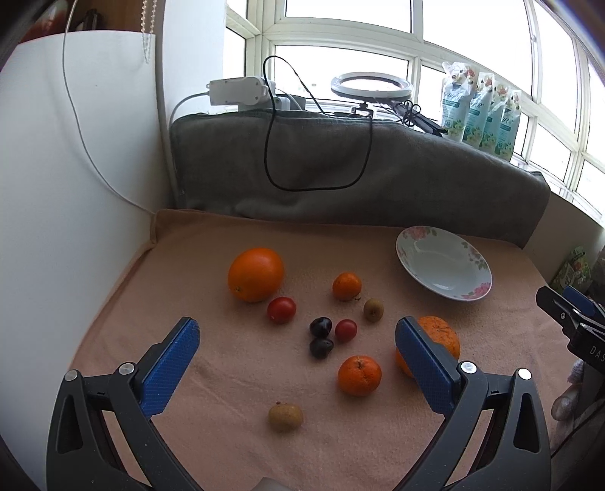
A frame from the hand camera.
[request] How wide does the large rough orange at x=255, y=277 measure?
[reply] roughly 6.7 cm
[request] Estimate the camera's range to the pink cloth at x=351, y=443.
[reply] 14.9 cm.
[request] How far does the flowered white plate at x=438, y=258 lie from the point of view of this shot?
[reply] About 35.1 cm.
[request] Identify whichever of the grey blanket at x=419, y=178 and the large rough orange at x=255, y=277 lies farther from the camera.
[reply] It's the grey blanket.
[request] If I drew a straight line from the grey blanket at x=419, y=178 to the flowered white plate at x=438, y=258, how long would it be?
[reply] It's about 14.1 cm.
